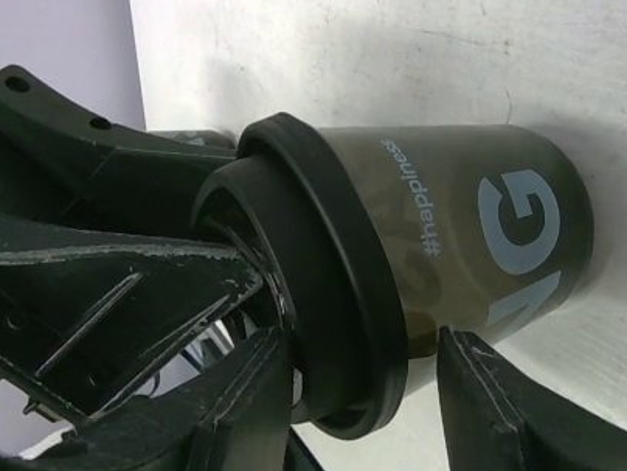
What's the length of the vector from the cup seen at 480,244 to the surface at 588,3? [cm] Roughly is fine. ~8 cm
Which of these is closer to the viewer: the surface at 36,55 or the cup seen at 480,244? the cup seen at 480,244
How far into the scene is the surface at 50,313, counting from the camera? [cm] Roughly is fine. ~19 cm
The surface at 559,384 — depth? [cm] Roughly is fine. ~22 cm
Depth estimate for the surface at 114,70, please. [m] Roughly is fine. ~0.69 m
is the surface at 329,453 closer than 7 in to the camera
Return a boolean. false
